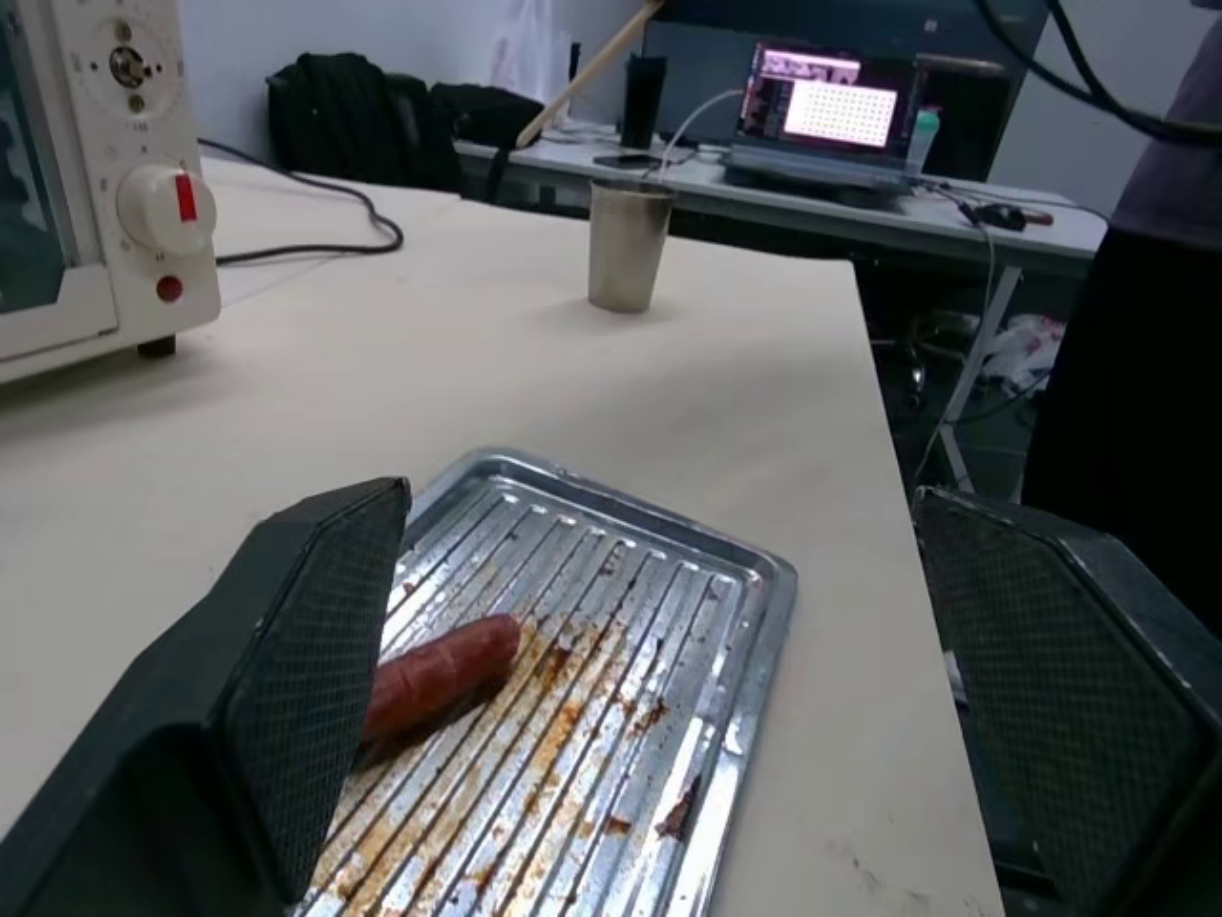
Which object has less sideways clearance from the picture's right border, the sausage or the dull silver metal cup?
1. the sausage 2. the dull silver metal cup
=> 2
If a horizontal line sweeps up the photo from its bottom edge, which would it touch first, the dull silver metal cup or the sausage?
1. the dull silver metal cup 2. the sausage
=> 2
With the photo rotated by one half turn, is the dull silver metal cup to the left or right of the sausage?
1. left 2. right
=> 1
